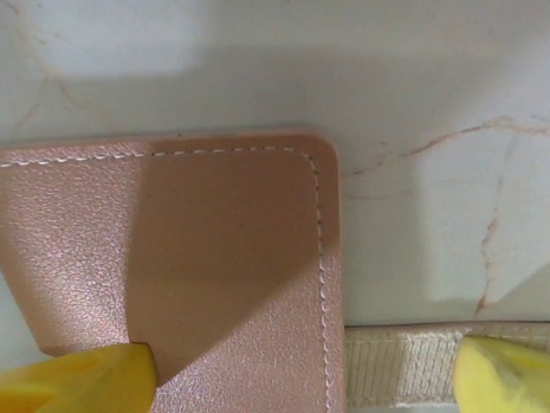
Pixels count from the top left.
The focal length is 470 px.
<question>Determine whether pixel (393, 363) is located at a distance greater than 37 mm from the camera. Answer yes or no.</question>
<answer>yes</answer>
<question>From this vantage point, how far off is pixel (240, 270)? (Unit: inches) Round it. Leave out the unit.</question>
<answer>3</answer>
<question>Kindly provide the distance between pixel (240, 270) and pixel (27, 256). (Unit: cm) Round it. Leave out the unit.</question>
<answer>4</answer>
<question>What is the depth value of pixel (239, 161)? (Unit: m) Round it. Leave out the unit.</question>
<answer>0.07</answer>
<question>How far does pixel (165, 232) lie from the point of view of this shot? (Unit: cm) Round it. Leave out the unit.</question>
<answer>8</answer>
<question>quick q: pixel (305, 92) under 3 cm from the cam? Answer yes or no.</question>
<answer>no</answer>
